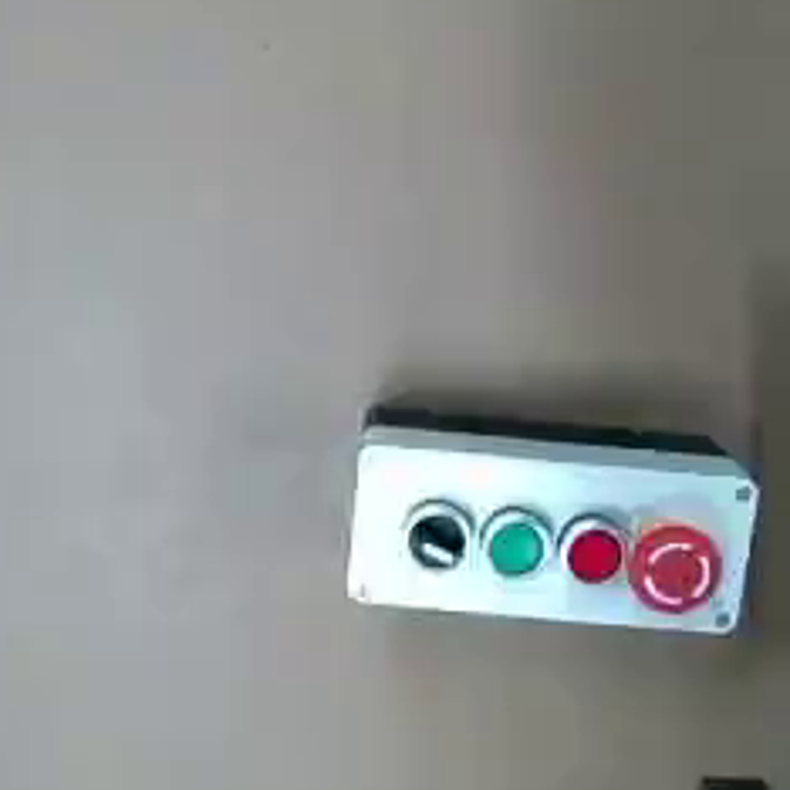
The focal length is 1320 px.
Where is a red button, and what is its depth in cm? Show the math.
Location: (673, 558)
Opposite edges: (629, 568), (720, 568)
Apparent span = 720 − 629 = 91 px
True span ≈ 3.8 cm
Depth = focal length × true span ÷ apparent span = 1320 × 3.8 ÷ 91 = 55.1 cm
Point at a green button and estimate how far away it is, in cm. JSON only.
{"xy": [514, 548], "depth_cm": 55.0}
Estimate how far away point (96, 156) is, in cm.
59.0
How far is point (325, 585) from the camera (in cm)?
63.5
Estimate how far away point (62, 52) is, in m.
0.579
